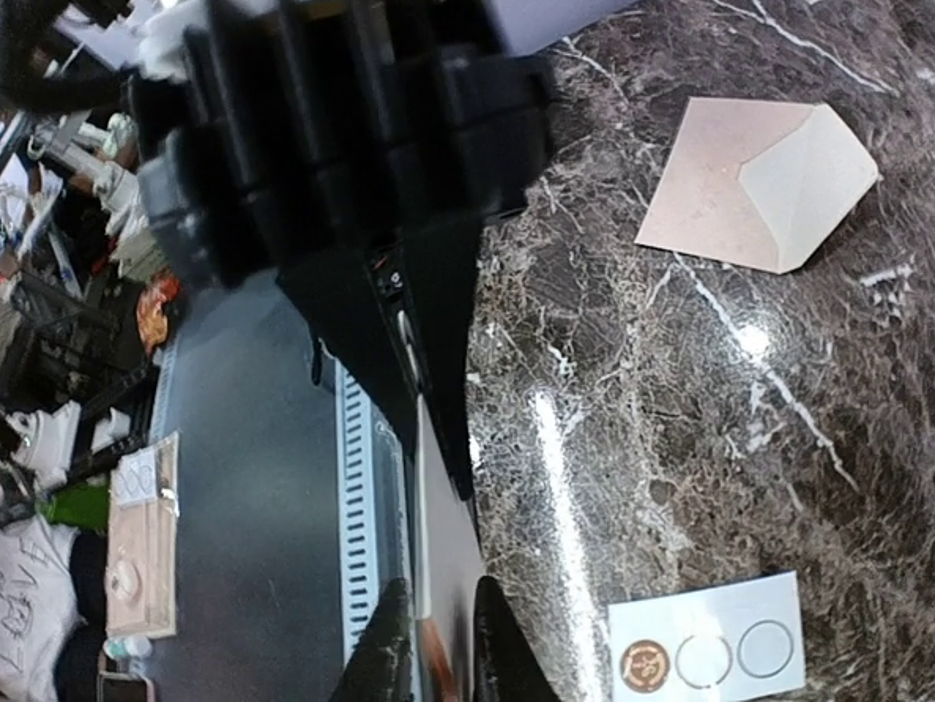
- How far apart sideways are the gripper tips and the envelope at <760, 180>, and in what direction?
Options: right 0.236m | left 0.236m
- right 0.236m
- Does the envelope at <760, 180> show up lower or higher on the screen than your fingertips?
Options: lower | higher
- higher
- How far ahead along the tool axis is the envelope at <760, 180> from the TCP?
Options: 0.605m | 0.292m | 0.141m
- 0.292m
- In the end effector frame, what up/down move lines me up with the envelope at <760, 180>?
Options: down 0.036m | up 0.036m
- up 0.036m
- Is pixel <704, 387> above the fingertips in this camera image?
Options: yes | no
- yes
